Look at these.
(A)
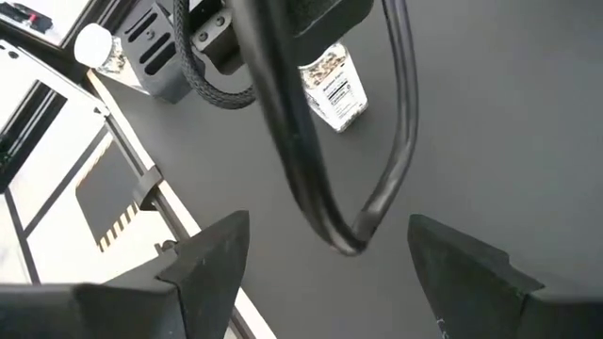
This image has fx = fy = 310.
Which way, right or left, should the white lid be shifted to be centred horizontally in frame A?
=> right
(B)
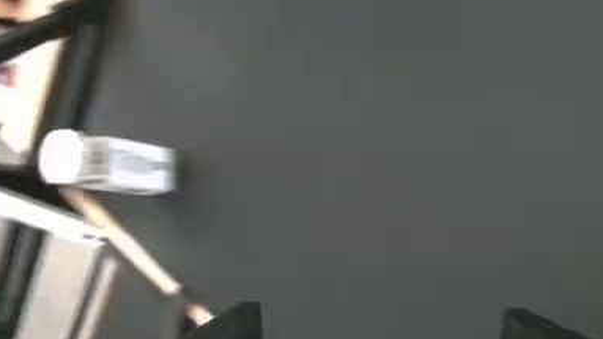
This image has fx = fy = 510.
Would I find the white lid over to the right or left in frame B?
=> left
